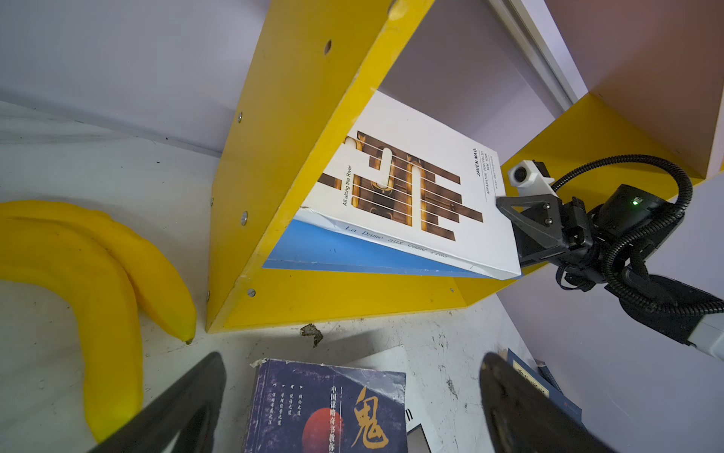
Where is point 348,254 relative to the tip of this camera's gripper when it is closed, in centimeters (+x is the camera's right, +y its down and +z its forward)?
(-0.8, -2.3, 14.5)

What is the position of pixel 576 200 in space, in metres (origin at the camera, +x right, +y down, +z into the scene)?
(0.278, -0.027, 0.321)

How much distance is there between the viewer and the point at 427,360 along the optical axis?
0.42 metres

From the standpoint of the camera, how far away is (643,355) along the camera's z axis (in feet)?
1.73

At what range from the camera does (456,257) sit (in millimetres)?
252

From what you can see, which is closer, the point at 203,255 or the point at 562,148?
the point at 203,255

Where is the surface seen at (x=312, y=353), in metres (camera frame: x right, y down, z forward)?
(-0.055, 0.152, 0.317)

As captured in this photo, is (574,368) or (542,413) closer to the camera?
(542,413)

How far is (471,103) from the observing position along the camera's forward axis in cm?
52.2

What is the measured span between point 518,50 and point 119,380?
64.5 cm

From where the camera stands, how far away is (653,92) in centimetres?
26.5

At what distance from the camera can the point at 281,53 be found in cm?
18.2

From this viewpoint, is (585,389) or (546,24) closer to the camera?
(546,24)

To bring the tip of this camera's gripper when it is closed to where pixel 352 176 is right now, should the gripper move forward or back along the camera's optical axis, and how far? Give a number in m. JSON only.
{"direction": "forward", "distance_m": 0.121}

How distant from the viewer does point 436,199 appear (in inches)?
10.27

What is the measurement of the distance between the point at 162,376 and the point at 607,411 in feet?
2.75

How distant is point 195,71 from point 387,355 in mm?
435

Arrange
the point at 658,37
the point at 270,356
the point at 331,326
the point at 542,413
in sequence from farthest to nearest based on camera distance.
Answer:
the point at 331,326, the point at 270,356, the point at 658,37, the point at 542,413

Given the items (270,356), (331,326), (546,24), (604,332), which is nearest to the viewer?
(270,356)

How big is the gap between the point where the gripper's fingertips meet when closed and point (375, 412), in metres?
0.20

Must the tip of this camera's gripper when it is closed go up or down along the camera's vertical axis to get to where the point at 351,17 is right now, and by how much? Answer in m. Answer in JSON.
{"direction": "up", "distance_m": 0.133}

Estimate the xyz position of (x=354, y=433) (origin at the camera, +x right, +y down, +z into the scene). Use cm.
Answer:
(-0.1, 18.0, 23.3)

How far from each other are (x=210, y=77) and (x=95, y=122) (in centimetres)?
15.4

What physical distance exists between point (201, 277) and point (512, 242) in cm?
36.7

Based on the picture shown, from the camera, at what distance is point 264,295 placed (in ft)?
1.02

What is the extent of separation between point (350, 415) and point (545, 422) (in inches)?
8.57

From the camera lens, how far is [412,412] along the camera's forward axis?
302mm
